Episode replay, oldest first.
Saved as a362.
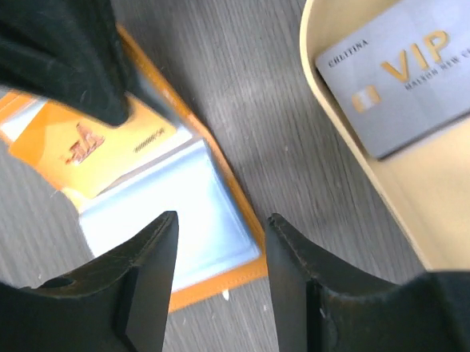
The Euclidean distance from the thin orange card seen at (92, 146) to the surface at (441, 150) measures 17.3 cm.
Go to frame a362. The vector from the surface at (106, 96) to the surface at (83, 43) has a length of 2.8 cm.
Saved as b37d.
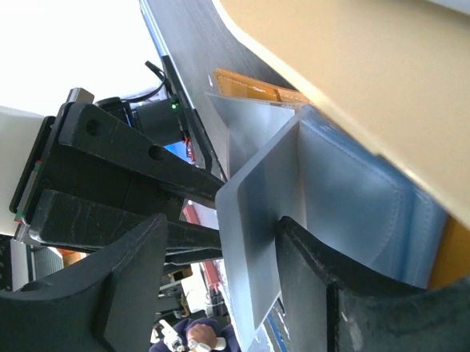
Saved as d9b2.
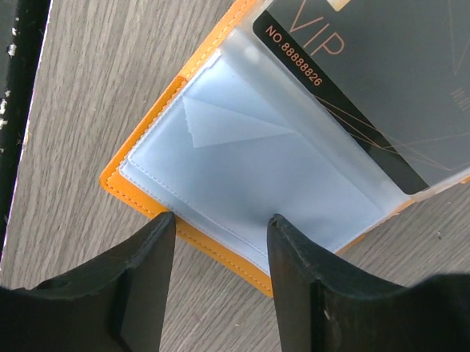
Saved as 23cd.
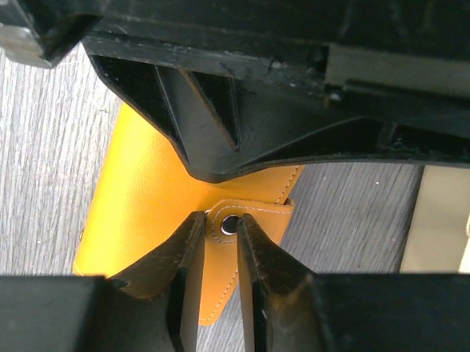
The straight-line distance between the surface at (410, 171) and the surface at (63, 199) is 16.4 cm.
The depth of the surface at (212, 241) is 14.8 cm.
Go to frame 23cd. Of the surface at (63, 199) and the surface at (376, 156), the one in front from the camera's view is the surface at (376, 156).
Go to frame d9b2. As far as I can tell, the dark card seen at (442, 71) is 11.0 cm from the camera.
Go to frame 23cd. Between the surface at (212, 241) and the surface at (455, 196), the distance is 9.8 cm.
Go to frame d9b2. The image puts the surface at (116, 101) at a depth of 13.6 cm.
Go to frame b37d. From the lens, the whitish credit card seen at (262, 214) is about 12.3 cm away.
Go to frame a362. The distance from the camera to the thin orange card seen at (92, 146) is 18.2 cm.
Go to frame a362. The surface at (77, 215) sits 22.1 cm from the camera.
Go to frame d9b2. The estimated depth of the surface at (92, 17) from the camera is 12.2 cm.
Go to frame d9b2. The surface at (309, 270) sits 8.3 cm from the camera.
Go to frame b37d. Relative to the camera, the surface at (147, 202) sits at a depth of 18.9 cm.
